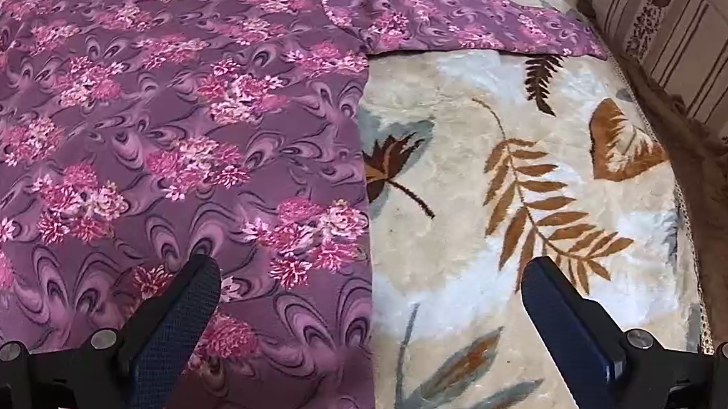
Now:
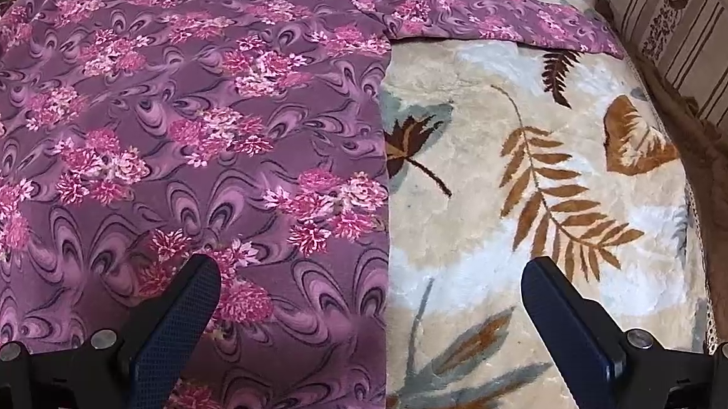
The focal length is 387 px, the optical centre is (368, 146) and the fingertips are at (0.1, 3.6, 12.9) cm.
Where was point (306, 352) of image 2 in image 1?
[293, 385]
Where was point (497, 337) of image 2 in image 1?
[485, 358]
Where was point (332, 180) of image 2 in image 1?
[311, 209]
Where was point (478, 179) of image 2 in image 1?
[462, 198]
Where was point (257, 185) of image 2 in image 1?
[236, 217]
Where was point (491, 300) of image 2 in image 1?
[478, 321]
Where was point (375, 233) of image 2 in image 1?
[356, 263]
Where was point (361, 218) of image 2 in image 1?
[342, 248]
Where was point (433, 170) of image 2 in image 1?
[415, 191]
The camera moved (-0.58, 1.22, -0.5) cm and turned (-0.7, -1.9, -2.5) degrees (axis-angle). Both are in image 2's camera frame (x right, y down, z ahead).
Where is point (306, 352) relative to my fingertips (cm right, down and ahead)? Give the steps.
In image 1: (293, 385)
Lens distortion: too large to triangulate
Estimated depth ≈ 16.6 cm
Right of the camera ≈ -3.0 cm
Down from the camera ≈ 10.0 cm
Offset = (right, down, depth) − fingertips = (-3.0, 10.0, 16.6) − (0.1, 3.6, 12.9) = (-3.1, 6.4, 3.7) cm
Would closing now pinch that exact spot? no
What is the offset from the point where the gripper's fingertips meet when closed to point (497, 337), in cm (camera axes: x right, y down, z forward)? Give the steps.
In image 1: (485, 358)
Lens distortion: too large to triangulate
Estimated depth ≈ 19.3 cm
Right of the camera ≈ 7.3 cm
Down from the camera ≈ 10.9 cm
Offset = (right, down, depth) − fingertips = (7.3, 10.9, 19.3) − (0.1, 3.6, 12.9) = (7.2, 7.3, 6.4) cm
Would closing now pinch that exact spot? no
